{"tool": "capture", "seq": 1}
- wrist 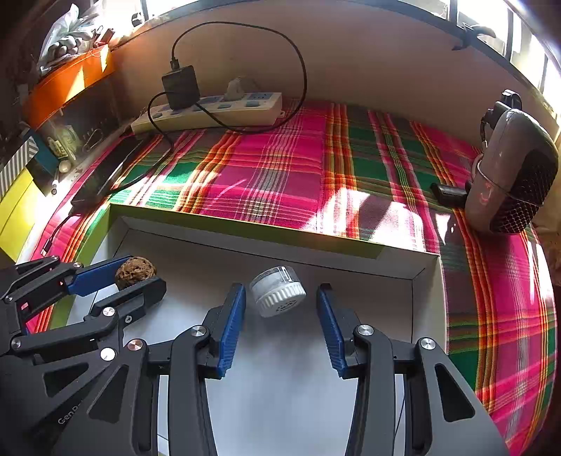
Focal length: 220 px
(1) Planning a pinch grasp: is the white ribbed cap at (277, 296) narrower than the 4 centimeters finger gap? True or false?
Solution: true
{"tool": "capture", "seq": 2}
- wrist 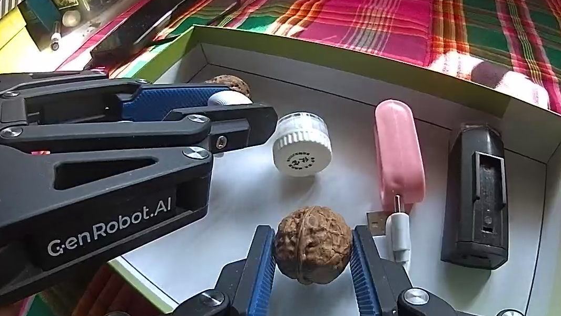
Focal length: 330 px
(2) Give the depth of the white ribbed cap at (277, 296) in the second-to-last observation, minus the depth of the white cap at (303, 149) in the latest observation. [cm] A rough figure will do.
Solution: -4
